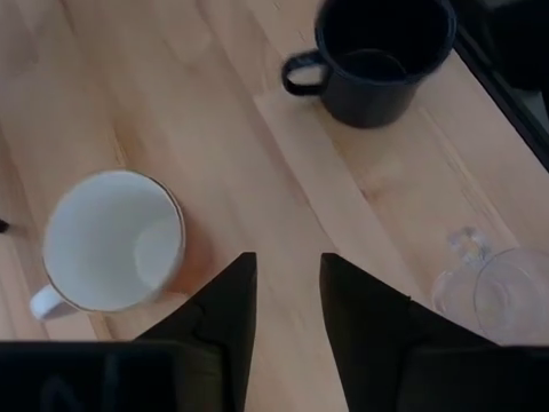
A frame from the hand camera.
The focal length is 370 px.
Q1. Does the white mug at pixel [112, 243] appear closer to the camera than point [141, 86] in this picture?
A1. Yes

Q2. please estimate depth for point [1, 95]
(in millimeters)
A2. About 395 millimeters from the camera.

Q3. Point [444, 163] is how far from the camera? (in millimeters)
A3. About 342 millimeters.

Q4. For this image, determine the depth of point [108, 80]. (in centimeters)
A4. That's 38.8 centimeters.

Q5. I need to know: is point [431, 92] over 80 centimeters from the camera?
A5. No

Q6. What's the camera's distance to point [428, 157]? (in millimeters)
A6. Somewhere near 344 millimeters.

